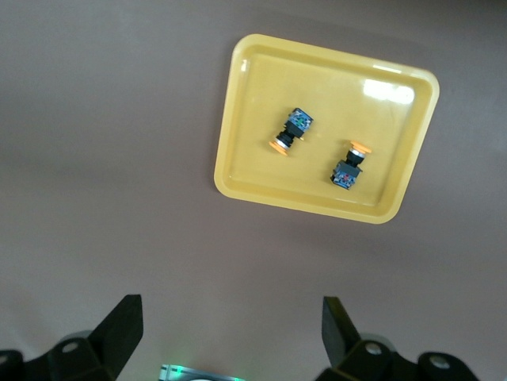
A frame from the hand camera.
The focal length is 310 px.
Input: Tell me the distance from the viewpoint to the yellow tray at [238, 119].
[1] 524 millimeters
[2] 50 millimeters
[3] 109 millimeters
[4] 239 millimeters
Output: [1] 524 millimeters
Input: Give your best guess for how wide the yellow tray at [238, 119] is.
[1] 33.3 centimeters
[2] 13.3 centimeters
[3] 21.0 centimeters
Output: [1] 33.3 centimeters
